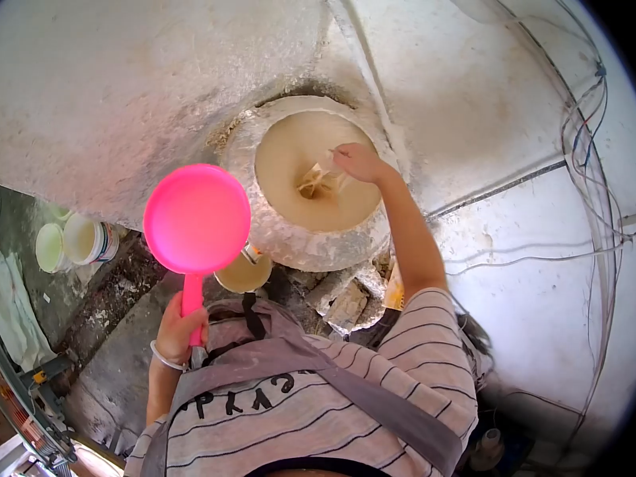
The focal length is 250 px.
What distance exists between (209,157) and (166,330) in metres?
0.543

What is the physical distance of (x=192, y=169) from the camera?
35.2cm

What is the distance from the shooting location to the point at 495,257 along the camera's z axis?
664mm

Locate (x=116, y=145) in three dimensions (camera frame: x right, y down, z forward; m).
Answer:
(-0.349, -0.169, 0.299)

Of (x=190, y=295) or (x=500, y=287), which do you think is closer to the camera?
(x=190, y=295)

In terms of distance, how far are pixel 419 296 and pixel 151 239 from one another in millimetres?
424

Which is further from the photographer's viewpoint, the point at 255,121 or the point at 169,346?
the point at 255,121

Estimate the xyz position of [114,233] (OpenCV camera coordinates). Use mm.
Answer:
(-1077, -28, 976)

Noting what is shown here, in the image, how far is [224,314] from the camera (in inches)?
21.28

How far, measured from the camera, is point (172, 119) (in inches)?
15.18

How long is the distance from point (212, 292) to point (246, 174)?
35.57 inches

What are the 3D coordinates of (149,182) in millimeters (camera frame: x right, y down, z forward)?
(-402, -139, 476)

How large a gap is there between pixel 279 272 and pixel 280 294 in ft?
0.432

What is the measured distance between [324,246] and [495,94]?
1.761ft

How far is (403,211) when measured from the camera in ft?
1.179

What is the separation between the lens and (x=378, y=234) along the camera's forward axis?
25.47 inches

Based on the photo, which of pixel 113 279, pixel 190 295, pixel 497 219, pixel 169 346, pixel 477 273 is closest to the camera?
pixel 169 346

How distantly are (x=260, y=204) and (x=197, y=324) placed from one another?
0.320m

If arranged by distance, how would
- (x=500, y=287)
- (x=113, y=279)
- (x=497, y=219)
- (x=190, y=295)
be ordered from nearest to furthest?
(x=190, y=295)
(x=497, y=219)
(x=500, y=287)
(x=113, y=279)

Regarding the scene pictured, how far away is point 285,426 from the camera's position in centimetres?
17.4

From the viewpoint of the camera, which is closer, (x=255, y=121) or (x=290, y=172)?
(x=255, y=121)

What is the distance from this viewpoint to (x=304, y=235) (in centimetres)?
57.1

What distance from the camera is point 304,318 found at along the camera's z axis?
1.346m
